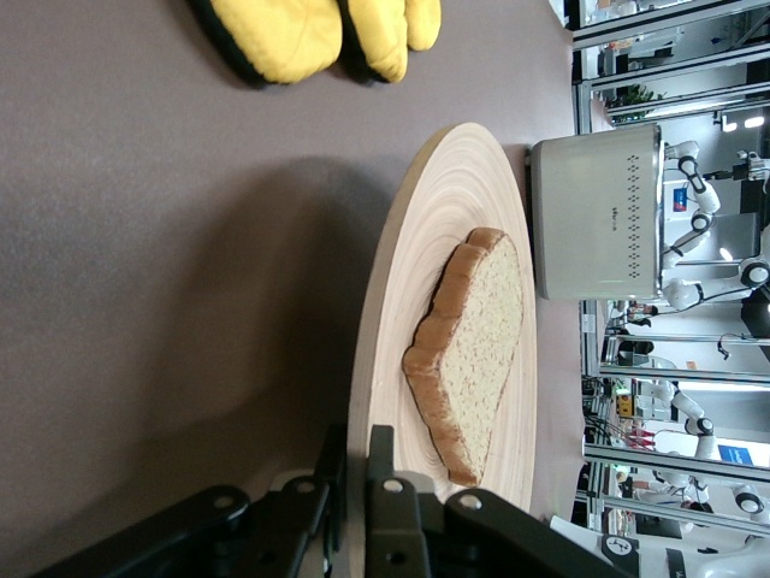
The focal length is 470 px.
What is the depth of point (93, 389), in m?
0.142
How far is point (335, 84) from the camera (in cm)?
26.0
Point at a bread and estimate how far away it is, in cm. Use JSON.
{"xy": [458, 360], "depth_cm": 23.7}
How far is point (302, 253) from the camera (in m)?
0.231
